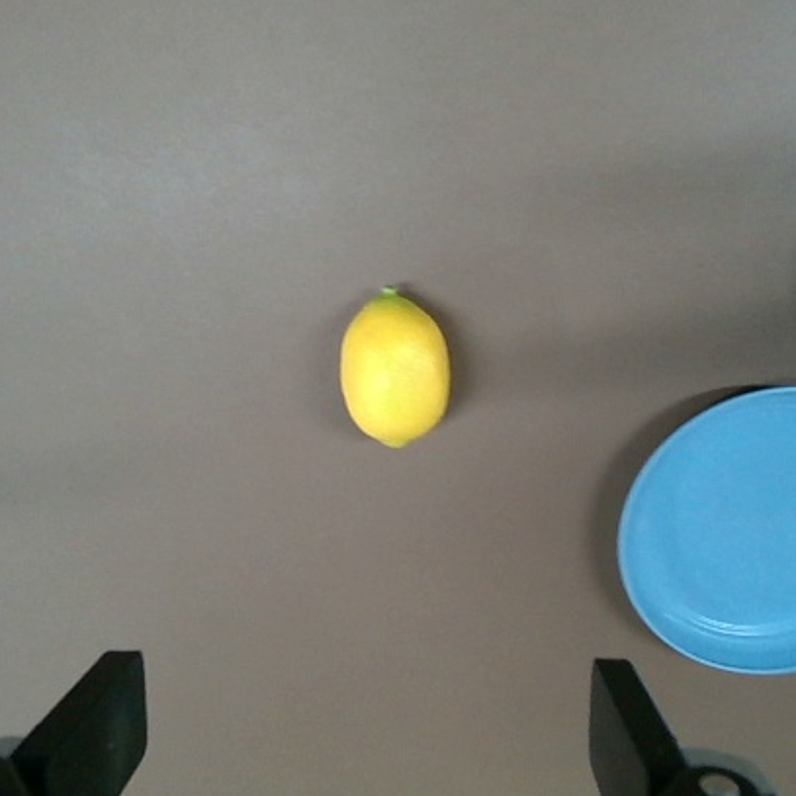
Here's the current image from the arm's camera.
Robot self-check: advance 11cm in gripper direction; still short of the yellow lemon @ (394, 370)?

Yep

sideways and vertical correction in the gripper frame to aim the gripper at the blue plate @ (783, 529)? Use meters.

0.247m to the right / 0.044m down

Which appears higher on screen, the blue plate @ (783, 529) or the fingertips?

The blue plate @ (783, 529)

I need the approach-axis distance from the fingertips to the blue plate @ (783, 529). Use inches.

12.7in

